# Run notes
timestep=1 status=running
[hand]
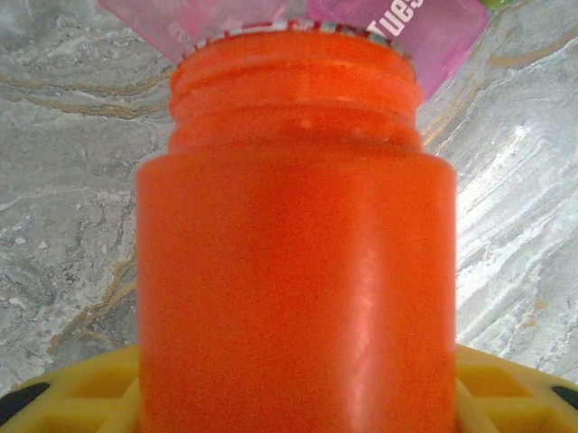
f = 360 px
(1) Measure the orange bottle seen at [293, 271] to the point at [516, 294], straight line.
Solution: ~11.3 cm.
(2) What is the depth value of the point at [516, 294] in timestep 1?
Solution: ~12.6 cm.
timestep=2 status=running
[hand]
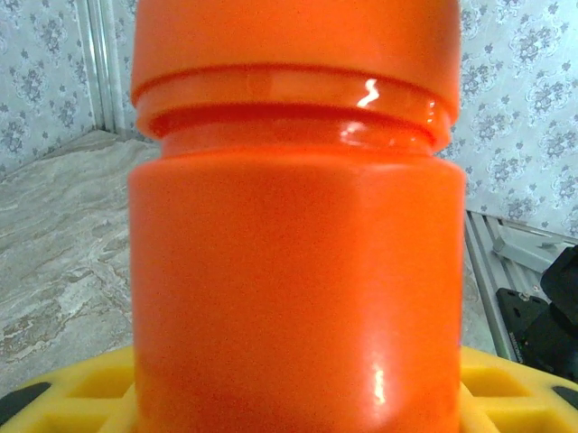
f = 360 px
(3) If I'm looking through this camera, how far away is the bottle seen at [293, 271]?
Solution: ~4.6 cm.
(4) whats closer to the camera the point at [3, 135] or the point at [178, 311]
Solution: The point at [178, 311].
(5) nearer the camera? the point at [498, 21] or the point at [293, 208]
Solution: The point at [293, 208].
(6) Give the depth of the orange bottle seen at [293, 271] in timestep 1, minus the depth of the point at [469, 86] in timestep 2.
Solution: -51.4 cm.
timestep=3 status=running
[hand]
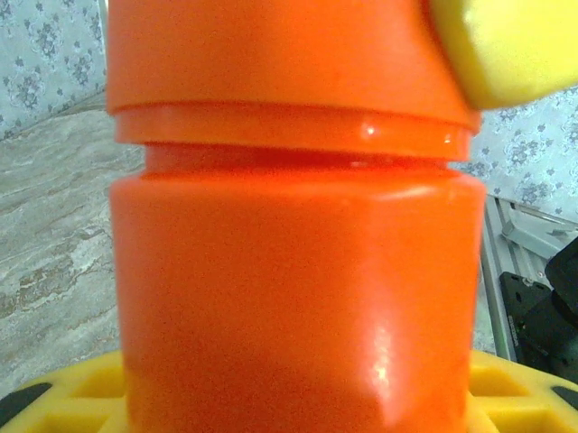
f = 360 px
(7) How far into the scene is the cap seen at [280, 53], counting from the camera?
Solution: ~4.2 cm.
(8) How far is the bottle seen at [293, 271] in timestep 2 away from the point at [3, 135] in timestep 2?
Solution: ~65.8 cm.
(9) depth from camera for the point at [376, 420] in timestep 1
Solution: ~5.0 cm.
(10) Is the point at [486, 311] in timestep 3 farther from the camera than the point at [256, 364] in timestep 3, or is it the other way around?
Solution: The point at [486, 311] in timestep 3.
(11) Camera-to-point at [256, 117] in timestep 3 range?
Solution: ~4.4 cm.
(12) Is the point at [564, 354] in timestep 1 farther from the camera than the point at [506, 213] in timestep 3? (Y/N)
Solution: N.
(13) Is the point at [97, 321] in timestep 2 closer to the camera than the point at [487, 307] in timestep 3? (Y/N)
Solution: Y.
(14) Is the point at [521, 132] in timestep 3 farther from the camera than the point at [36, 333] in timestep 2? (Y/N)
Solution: Y.
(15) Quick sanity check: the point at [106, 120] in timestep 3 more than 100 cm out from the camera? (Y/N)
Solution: N.
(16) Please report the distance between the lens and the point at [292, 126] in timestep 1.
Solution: ~5.4 cm.
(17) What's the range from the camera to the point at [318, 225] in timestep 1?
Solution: ~4.9 cm.
